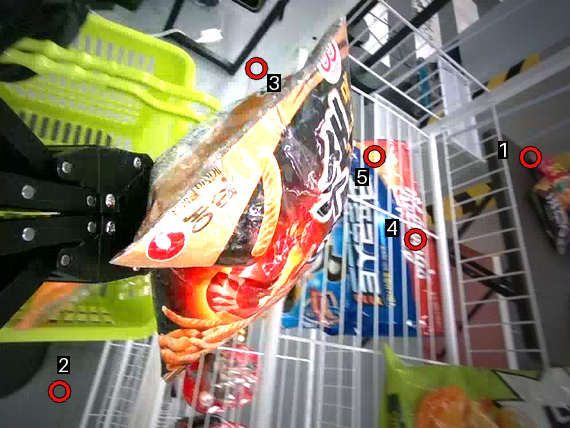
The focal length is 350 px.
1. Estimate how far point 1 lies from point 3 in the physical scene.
125 cm
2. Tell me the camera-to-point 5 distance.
49 cm
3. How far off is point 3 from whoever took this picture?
172 cm
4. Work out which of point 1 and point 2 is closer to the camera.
Point 2
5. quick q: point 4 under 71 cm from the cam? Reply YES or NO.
YES
